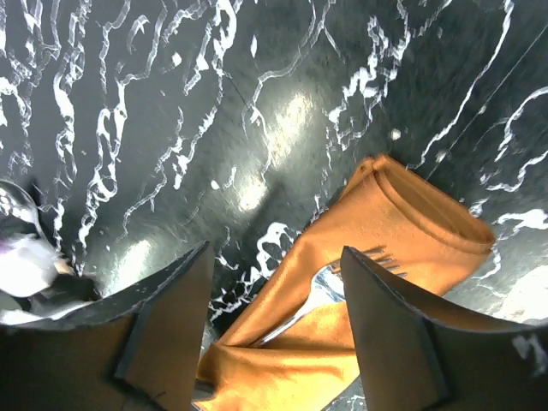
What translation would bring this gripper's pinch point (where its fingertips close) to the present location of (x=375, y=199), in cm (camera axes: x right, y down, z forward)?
(5.0, -2.4, 1.7)

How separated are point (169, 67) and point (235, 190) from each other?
0.10m

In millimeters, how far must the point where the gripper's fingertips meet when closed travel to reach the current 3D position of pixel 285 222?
79

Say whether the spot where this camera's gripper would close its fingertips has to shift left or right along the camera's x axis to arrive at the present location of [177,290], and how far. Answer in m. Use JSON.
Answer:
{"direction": "left", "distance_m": 0.029}

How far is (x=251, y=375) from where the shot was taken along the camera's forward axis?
0.801ft

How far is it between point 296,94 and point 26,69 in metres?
0.25

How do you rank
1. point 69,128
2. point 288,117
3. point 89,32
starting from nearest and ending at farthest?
point 288,117 → point 89,32 → point 69,128

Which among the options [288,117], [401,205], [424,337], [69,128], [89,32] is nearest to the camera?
[424,337]

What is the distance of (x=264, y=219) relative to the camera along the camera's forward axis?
233mm

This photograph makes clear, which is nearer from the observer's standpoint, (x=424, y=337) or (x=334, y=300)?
(x=424, y=337)

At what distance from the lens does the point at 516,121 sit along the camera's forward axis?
16.6cm

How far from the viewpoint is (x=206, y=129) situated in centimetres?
23.4

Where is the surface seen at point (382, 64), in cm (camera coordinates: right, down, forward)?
(5.8, -7.9, 18.3)

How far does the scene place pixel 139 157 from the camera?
0.860ft

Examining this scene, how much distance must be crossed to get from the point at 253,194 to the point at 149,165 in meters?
0.09

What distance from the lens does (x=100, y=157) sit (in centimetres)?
27.8

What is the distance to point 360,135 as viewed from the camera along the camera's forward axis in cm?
19.6

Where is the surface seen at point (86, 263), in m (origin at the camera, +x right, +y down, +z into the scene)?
(-0.181, 0.051, 0.316)

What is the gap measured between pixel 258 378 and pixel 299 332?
0.05 m

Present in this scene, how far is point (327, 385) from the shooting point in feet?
0.74

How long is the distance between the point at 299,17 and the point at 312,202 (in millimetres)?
110

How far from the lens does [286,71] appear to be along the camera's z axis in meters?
0.20

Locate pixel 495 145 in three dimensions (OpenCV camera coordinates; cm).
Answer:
(11.3, -3.3, 17.2)

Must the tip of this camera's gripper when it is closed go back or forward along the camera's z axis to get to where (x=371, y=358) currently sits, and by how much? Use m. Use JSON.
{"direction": "back", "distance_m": 0.047}

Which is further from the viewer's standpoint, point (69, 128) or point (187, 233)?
point (69, 128)

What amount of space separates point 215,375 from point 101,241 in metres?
0.15

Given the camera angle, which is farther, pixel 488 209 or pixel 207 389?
pixel 207 389
